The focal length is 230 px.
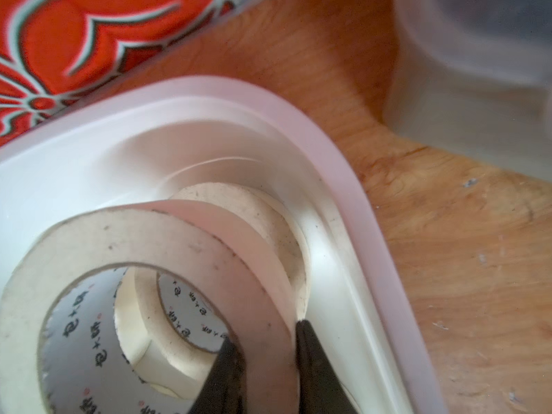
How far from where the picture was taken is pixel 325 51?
16.8cm

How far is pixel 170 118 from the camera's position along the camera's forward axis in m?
0.106

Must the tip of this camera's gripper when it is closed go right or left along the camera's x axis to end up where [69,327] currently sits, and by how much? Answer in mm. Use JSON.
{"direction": "left", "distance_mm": 80}

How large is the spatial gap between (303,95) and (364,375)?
18.6cm

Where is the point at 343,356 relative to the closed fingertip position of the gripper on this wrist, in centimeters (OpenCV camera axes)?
(4.8, 4.7, 6.6)

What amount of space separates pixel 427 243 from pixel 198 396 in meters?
0.151

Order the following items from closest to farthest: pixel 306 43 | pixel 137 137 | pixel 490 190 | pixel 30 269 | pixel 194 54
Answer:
pixel 30 269
pixel 137 137
pixel 490 190
pixel 306 43
pixel 194 54

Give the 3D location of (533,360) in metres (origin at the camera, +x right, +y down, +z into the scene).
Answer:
(0.150, 0.083, 0.141)

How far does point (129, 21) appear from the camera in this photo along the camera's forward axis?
0.187 metres

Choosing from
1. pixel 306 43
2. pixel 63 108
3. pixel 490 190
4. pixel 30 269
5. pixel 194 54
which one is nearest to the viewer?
pixel 30 269

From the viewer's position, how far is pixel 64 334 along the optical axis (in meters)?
0.089

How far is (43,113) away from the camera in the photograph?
0.793 ft

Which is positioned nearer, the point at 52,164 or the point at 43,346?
the point at 43,346

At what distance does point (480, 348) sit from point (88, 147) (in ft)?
0.827

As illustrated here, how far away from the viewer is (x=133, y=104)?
9.9 cm

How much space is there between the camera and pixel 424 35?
55 mm

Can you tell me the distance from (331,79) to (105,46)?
0.199 m

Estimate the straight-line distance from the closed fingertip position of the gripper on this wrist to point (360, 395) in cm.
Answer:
11.0

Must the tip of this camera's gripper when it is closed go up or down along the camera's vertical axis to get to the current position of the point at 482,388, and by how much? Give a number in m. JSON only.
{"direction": "down", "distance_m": 0.054}

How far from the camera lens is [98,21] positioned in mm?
180

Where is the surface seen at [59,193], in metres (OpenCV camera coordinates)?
(-0.144, -0.009, 0.150)

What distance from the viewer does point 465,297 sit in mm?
148

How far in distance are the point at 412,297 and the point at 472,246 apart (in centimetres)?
4.7

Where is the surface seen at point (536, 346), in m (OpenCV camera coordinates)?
(0.151, 0.076, 0.140)

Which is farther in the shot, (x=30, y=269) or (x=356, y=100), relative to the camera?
(x=356, y=100)

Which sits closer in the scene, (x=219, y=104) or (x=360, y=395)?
(x=219, y=104)

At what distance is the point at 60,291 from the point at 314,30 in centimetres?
20.3
